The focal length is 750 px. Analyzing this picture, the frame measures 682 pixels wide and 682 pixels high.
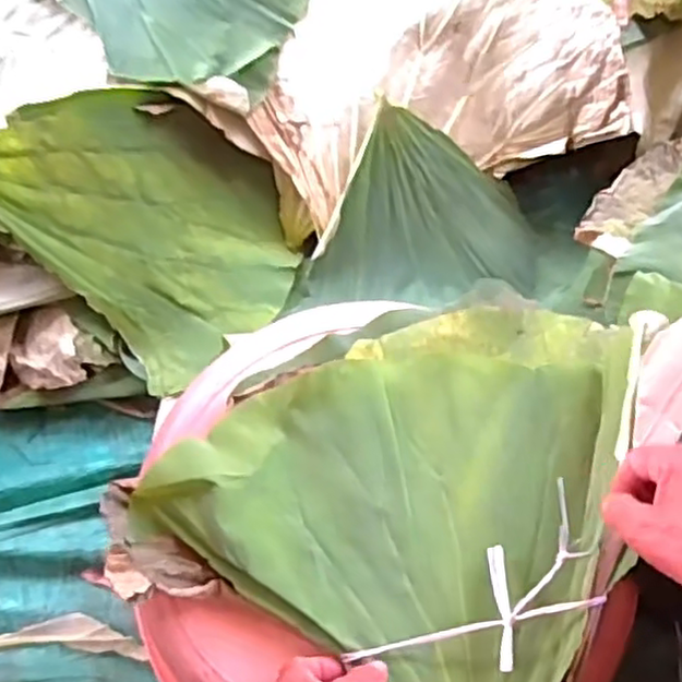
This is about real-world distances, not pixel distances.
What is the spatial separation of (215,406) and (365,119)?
13.36 inches

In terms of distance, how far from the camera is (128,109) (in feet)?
2.64

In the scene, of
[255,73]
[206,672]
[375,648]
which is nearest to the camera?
[375,648]

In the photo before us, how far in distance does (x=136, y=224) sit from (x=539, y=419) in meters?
0.47

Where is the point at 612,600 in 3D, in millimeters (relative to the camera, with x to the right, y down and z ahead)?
(250, 239, 638)

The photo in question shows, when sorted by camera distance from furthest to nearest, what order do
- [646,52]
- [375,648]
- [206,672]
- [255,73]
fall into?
[255,73]
[646,52]
[206,672]
[375,648]

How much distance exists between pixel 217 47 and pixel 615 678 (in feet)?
2.32

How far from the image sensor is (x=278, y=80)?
815 millimetres

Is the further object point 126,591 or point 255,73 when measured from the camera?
point 255,73

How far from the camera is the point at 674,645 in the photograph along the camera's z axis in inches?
24.54

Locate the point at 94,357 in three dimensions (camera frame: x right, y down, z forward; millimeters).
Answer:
(-239, 24, 817)

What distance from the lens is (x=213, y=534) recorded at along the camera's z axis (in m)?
0.54

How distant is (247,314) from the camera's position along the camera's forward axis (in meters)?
0.81

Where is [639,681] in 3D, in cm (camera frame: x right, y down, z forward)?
(27.4, 31.2, 61.8)

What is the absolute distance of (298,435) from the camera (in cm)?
57.4

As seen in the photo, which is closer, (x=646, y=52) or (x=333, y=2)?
(x=646, y=52)

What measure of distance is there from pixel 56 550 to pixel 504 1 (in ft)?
2.24

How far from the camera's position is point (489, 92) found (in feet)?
2.58

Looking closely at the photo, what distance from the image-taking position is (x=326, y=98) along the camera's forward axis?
0.81 m

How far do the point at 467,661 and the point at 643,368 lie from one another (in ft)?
0.78

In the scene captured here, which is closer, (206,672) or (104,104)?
(206,672)

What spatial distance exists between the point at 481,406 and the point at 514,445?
40 millimetres

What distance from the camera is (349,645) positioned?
0.50 m
